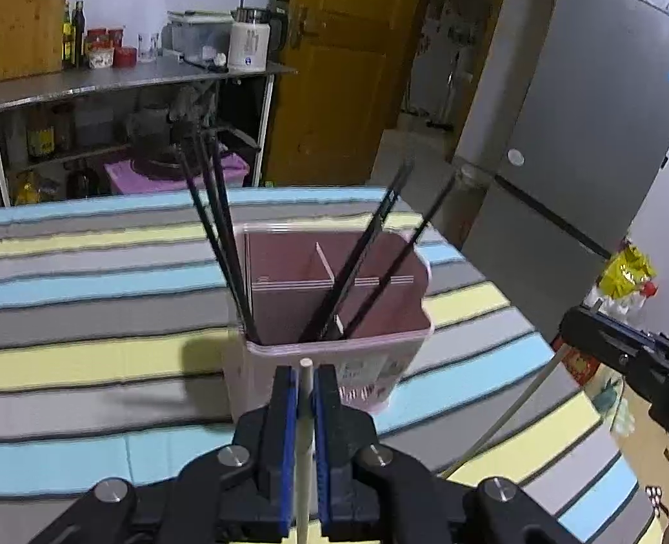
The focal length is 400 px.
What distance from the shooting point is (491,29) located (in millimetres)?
2445

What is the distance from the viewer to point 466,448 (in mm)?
335

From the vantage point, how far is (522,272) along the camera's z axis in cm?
125.6

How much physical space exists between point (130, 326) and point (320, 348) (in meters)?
0.211

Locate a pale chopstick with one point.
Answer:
(303, 476)

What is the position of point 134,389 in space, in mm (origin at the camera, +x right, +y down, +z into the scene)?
(-171, 102, 302)

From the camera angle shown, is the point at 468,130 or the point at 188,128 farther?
the point at 468,130

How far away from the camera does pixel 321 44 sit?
1.517m

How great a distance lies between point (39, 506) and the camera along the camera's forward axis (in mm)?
195

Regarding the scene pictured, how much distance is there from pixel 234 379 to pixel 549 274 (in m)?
1.184

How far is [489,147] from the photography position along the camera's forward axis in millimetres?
2857

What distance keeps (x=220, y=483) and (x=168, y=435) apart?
0.253 metres

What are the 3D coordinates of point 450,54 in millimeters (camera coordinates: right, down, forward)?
(1241, -2235, 3551)

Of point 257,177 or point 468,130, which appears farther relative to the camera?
point 468,130

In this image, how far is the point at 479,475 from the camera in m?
0.315

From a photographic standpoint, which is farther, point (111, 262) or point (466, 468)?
point (111, 262)

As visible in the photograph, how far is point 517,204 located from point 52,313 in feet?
4.180

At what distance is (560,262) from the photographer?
1.139m
